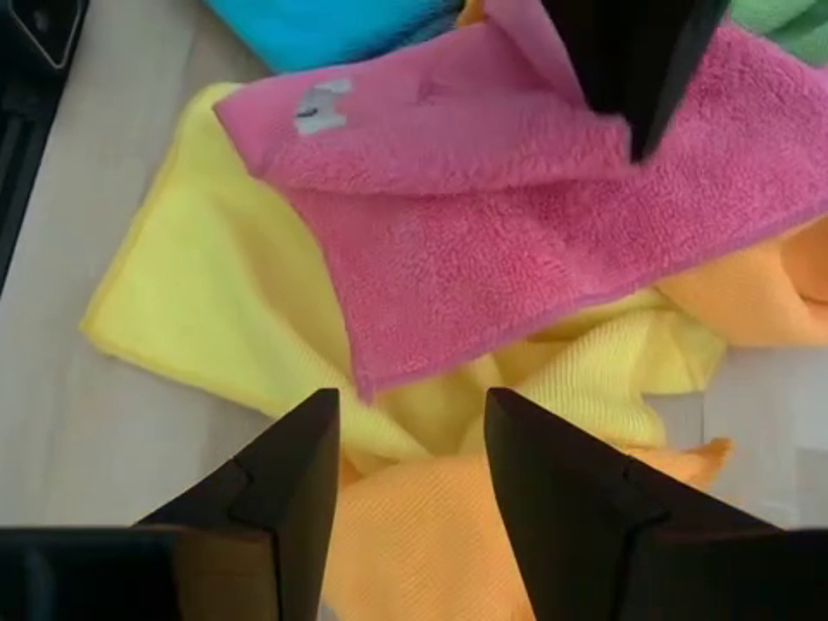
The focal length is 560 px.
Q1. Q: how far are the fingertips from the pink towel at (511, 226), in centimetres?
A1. ~11.2 cm

